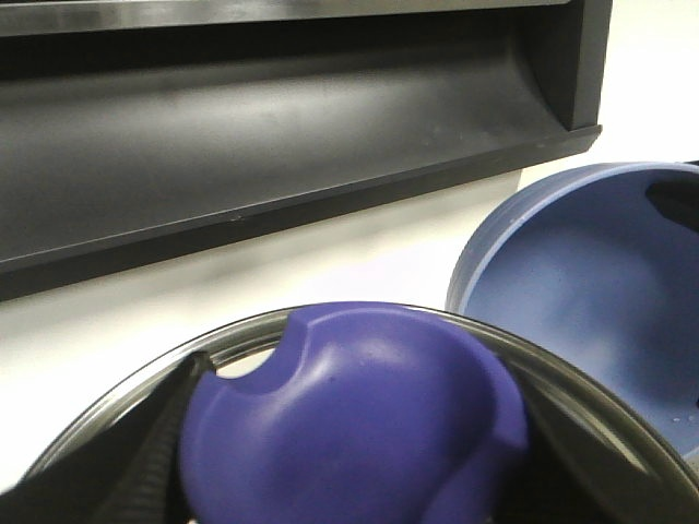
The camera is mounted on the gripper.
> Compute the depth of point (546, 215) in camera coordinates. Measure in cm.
approximately 24.5cm
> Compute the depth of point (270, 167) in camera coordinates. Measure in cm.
approximately 34.1cm
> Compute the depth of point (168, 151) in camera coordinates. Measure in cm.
approximately 31.7cm
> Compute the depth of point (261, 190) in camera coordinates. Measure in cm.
approximately 33.3cm
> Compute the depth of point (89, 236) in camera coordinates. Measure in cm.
approximately 28.4cm
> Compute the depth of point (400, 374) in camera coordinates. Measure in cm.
approximately 9.9cm
